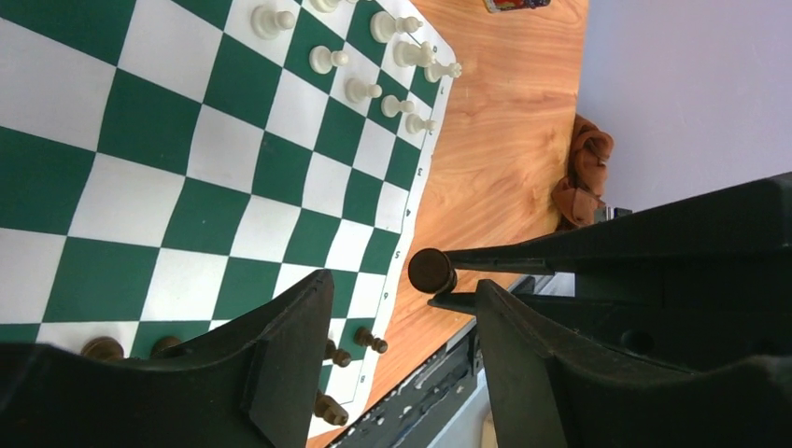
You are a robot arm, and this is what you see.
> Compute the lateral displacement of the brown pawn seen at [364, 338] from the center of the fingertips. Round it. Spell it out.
three centimetres to the left
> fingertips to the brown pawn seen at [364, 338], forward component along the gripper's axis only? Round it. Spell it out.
six centimetres
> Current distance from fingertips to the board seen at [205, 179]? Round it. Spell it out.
twelve centimetres
